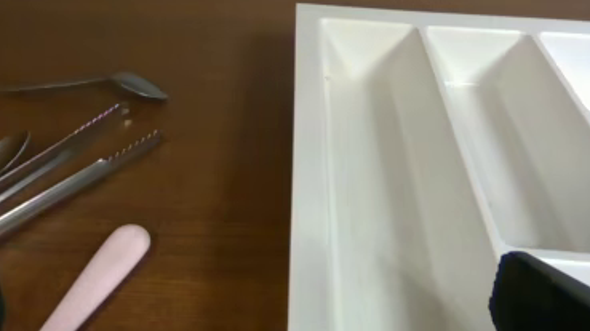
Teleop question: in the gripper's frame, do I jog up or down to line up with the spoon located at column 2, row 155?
down

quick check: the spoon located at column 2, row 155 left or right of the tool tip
left

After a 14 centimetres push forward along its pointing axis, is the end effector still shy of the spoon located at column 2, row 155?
yes

